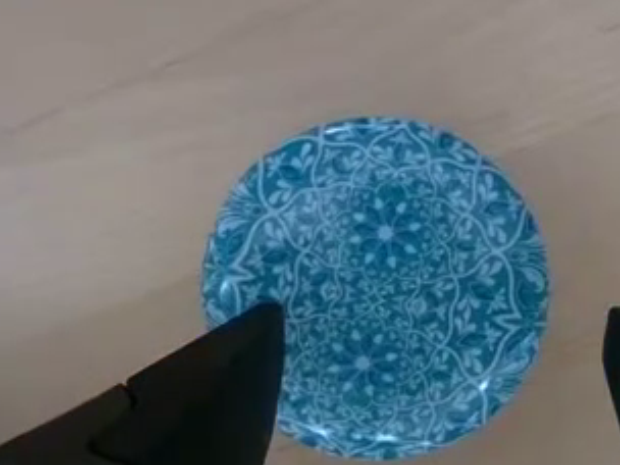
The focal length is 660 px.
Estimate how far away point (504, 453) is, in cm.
16.0
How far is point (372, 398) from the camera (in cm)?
11.9
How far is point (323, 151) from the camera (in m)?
0.117
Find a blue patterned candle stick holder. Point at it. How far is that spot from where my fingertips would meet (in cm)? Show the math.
Where the fingertips would meet: at (442, 334), depth ≈ 11.0 cm
Blue patterned candle stick holder: at (376, 286), depth ≈ 11.7 cm
Ahead = object depth - fingertip depth = 11.7 - 11.0 = 0.7 cm
Right of the fingertips ≈ -1.1 cm
Down from the fingertips ≈ -0.7 cm
Straight-line distance = √(ahead² + right² + down²) = √(0.7² + (-1.1)² + (-0.7)²) = 1.5 cm
